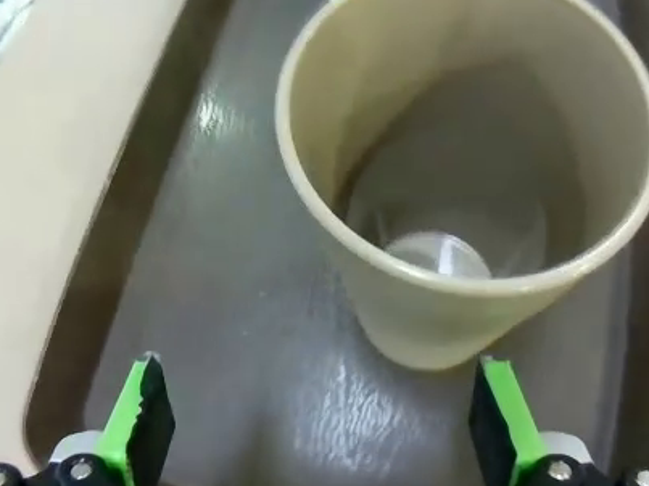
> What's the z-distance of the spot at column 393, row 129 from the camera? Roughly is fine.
about 20 cm
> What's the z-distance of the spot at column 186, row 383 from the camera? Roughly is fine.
about 27 cm
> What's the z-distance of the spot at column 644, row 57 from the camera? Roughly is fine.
about 29 cm
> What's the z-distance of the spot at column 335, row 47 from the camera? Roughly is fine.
about 14 cm
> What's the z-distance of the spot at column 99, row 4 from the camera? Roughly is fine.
about 38 cm
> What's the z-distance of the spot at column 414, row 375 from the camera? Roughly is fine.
about 26 cm
